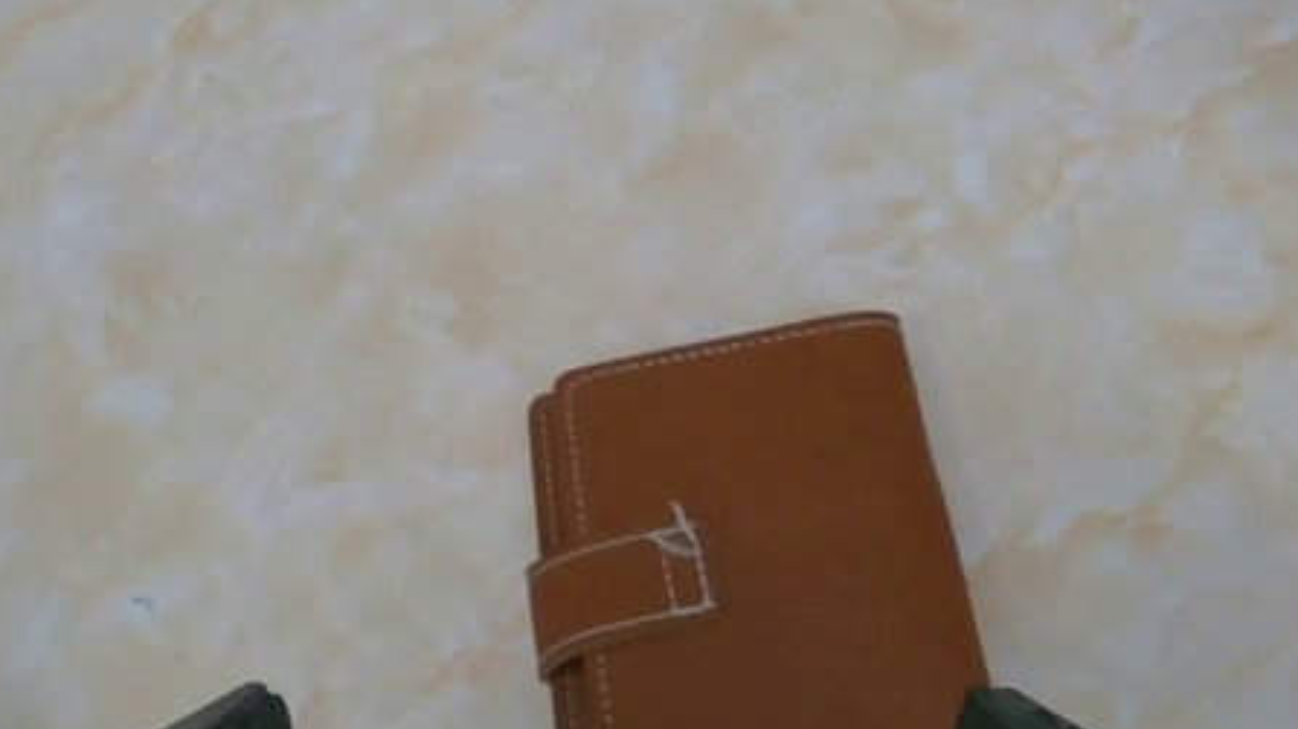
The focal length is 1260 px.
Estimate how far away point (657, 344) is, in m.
0.282
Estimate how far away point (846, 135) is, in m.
0.293
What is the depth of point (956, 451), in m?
0.254
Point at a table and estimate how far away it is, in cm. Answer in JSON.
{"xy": [158, 268], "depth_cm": 33.0}
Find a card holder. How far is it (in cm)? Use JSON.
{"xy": [753, 602], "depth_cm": 22.8}
